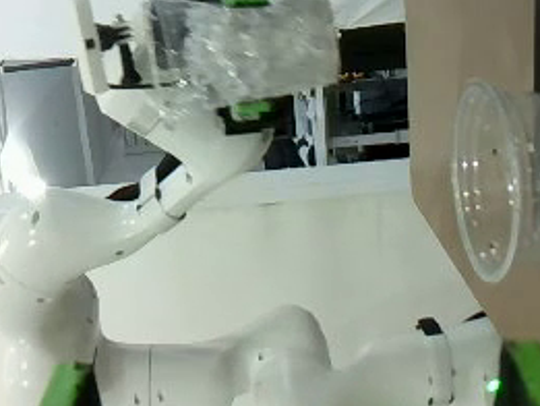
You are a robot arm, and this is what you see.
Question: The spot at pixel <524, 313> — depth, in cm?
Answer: 67.0 centimetres

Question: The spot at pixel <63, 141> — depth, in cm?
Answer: 569.7 centimetres

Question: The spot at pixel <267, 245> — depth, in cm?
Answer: 195.6 centimetres

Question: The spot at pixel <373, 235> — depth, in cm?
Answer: 196.4 centimetres

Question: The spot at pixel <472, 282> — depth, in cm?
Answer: 82.3 centimetres

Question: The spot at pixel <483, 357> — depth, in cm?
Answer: 93.4 centimetres

